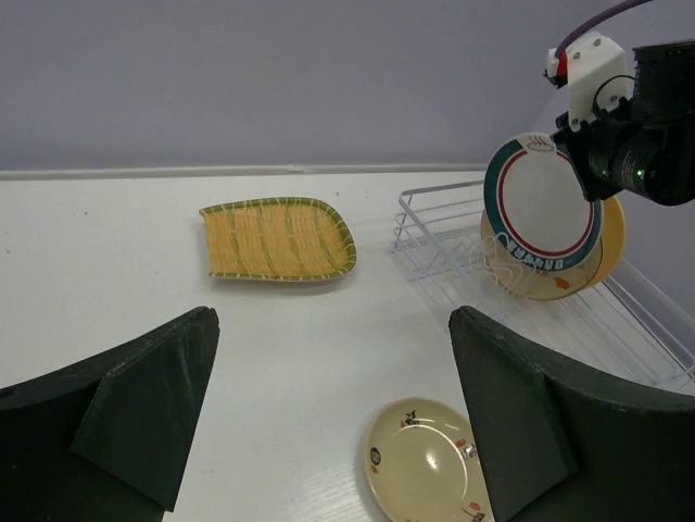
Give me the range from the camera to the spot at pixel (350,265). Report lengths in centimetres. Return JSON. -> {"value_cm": 59.6}
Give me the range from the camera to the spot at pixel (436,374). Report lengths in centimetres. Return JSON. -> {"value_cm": 55.3}
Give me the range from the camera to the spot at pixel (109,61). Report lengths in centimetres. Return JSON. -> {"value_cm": 55.1}
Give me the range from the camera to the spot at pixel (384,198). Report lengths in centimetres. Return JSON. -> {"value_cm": 78.8}
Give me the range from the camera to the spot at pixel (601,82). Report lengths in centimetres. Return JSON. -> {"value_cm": 38.3}
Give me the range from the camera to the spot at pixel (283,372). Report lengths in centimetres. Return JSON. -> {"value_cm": 49.6}
